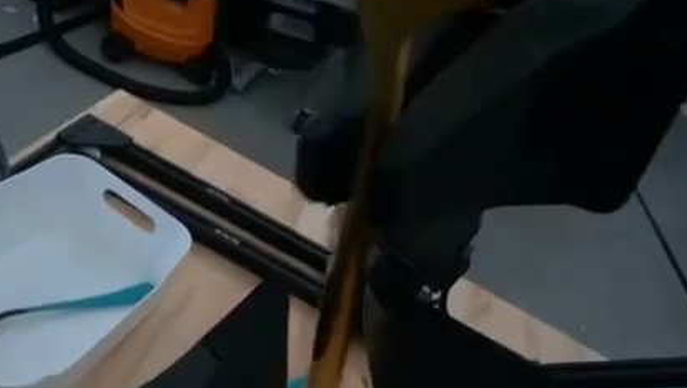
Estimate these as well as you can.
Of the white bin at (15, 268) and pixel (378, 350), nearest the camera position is pixel (378, 350).
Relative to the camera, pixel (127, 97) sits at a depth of 26.7 inches.
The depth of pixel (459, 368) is 2.7 inches.
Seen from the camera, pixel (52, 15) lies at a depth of 94.3 inches.
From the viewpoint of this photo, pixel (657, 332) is 93.5 inches away.
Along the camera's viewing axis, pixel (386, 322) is 3.5 inches out.
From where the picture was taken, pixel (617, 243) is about 114.2 inches away.
